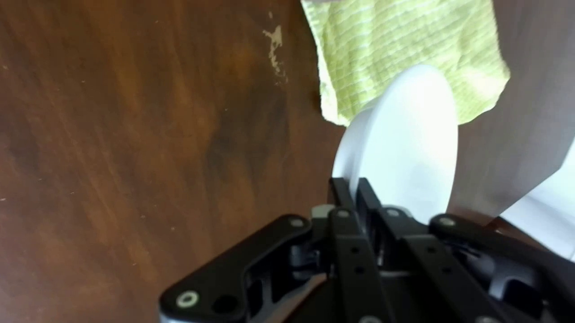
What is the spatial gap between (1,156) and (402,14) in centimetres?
32.5

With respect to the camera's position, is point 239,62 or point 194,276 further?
point 239,62

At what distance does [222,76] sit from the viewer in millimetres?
250

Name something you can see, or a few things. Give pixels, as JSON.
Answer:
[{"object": "white bowl", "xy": [406, 147]}]

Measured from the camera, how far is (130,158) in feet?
0.779

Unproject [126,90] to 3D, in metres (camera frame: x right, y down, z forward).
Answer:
(-0.108, -0.048, 0.217)

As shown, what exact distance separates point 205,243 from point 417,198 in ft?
0.635

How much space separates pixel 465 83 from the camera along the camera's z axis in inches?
16.58

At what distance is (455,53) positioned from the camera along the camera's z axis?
347mm

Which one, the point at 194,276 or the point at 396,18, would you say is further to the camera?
the point at 396,18

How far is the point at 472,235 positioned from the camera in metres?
0.112

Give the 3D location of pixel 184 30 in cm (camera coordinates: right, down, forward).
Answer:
(-7.1, -9.0, 22.2)

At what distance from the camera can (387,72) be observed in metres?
0.319

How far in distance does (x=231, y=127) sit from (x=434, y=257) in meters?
0.209

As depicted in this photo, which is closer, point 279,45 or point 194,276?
point 194,276

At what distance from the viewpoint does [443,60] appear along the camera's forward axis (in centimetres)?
33.9

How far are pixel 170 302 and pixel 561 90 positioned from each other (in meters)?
0.839

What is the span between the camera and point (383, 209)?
0.132 m
